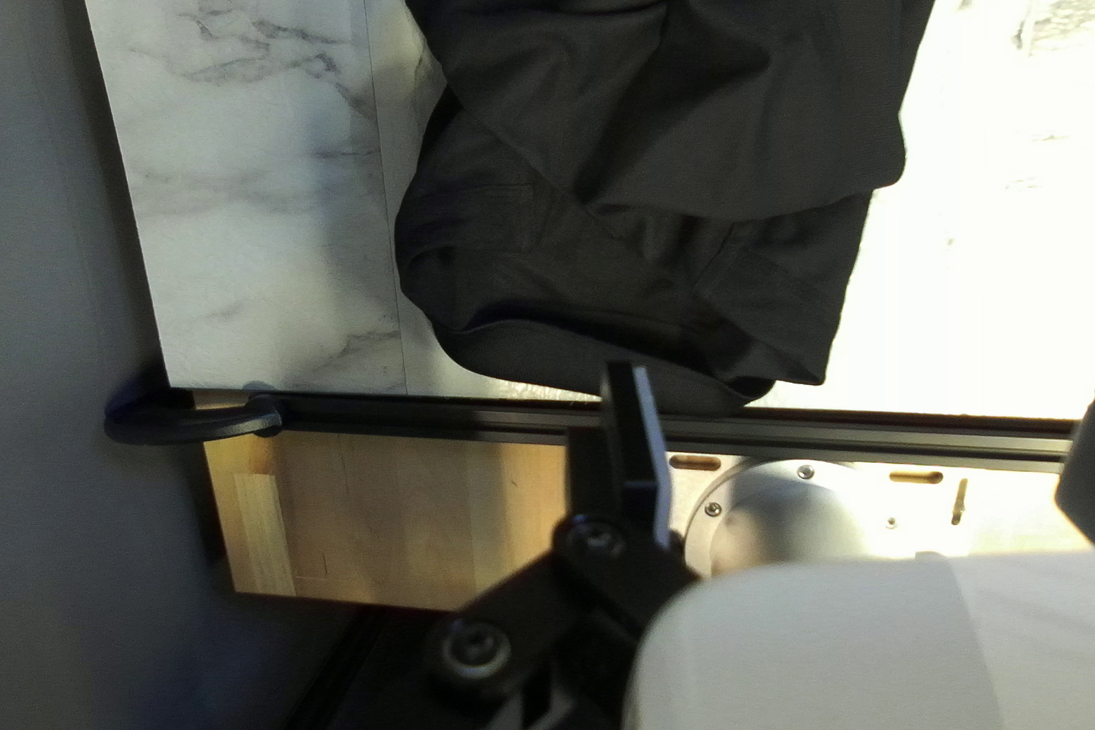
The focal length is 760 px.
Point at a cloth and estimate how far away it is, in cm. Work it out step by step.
Position in the image: (663, 148)
Endpoints: (401, 206), (867, 206)
Apparent size = 867 − 401 = 466 px
Physical size ≈ 21.4 cm
Distance = focal length × physical size / apparent size = 760 × 21.4 / 466 = 34.9 cm
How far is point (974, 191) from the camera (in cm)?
35.6
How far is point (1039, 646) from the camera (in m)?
0.068
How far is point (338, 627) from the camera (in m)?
0.807
